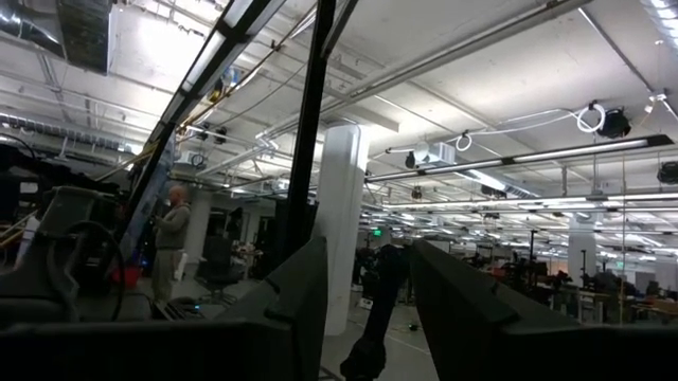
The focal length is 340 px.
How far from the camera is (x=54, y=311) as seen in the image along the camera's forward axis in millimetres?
285

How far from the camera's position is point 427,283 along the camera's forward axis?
9.0cm

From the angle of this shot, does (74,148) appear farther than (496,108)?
Yes

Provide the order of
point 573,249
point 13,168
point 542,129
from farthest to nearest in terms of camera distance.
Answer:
1. point 573,249
2. point 542,129
3. point 13,168

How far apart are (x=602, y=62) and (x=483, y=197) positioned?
262.5 cm

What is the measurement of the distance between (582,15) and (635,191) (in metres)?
3.311

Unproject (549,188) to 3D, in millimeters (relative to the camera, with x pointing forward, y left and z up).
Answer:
(4884, -2970, 74)

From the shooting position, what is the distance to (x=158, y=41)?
309.0cm

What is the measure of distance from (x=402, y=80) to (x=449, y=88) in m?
0.623

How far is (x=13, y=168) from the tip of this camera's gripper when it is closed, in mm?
1083

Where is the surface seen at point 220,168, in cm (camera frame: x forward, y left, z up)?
(494.2, 174.7, 36.4)

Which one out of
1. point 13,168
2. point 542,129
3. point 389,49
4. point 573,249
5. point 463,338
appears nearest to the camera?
point 463,338

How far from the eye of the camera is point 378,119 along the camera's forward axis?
3.958 meters

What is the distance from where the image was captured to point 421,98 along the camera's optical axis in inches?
137.24

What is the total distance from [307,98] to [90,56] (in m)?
3.408

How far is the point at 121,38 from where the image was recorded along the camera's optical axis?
10.262 feet

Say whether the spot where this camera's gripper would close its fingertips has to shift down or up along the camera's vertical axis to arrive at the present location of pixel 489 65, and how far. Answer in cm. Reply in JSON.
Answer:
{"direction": "up", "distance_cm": 109.8}

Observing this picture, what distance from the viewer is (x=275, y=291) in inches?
2.72

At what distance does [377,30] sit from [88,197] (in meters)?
2.645

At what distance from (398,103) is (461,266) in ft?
12.274

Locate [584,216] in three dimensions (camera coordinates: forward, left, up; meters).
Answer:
(4.701, -3.350, -0.310)

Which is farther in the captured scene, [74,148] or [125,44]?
[74,148]

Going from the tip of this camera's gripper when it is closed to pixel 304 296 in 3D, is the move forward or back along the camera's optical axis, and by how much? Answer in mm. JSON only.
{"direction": "back", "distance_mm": 42}

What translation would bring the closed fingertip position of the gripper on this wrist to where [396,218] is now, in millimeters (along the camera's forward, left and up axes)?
(5043, -809, -349)

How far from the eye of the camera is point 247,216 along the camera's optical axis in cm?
480.2

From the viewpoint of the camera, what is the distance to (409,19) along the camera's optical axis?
2.496 meters

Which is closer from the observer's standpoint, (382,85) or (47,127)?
(382,85)
